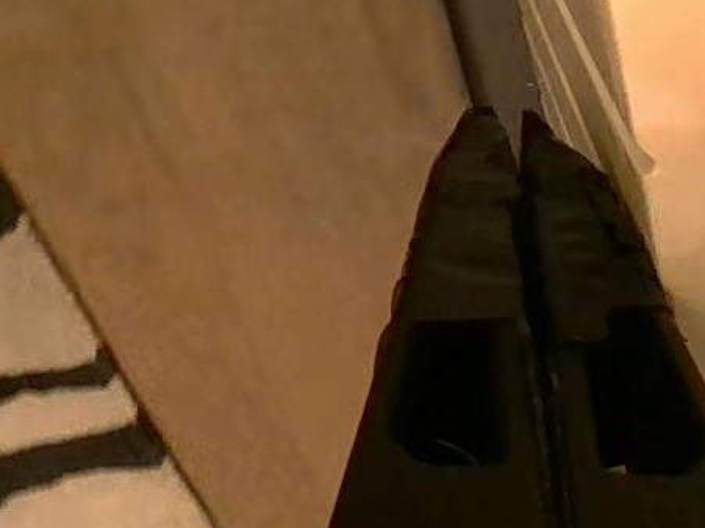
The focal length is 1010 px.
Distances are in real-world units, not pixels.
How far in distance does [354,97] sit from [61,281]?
0.658ft

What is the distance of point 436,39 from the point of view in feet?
1.680

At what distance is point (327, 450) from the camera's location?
2.185ft

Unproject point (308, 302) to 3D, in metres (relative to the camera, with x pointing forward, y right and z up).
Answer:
(0.600, -0.026, -0.022)

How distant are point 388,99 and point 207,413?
240mm

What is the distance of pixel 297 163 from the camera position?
549 millimetres

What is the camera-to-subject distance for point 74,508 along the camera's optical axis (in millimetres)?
682

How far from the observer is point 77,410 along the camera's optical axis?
0.636m

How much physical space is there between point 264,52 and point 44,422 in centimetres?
28.2

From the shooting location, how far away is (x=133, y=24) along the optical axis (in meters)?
0.504

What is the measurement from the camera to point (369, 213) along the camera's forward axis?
22.38 inches

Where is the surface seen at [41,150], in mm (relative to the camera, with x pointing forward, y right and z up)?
(541, -165, 61)

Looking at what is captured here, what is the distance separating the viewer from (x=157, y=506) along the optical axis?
68.4 cm

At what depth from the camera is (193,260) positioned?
58.2cm

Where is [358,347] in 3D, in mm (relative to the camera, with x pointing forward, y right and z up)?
(625, 4, -50)

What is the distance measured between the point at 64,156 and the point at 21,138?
2.4 centimetres
